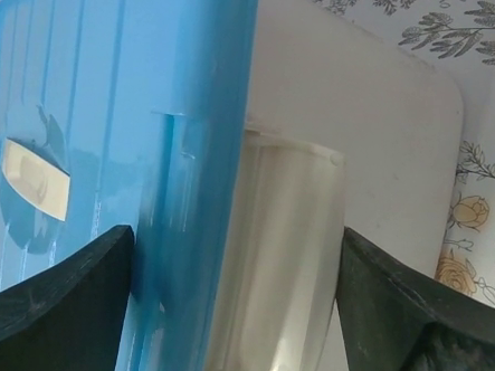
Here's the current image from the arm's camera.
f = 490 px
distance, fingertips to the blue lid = 9.4 centimetres
